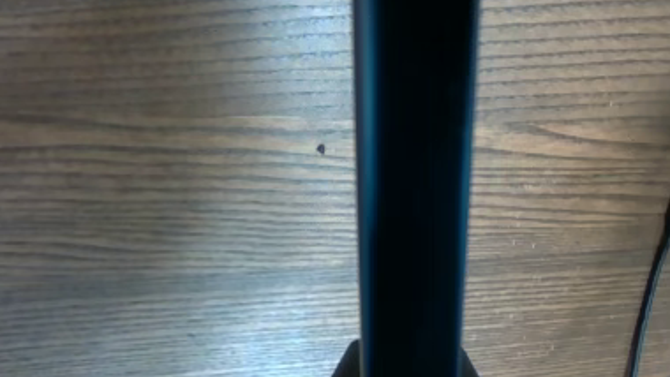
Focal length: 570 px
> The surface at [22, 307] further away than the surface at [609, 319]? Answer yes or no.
No.
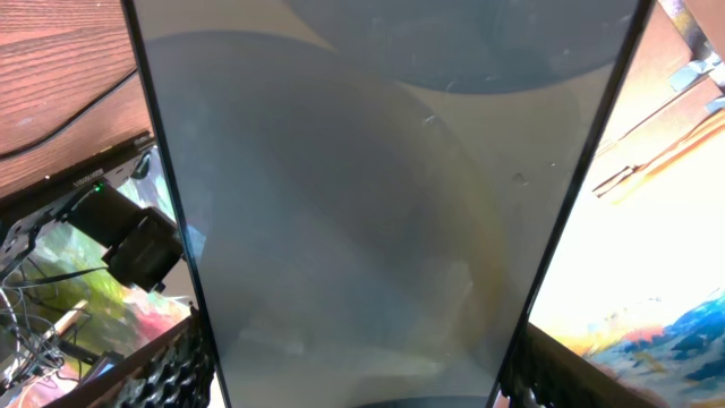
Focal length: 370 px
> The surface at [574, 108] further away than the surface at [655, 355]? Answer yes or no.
No.
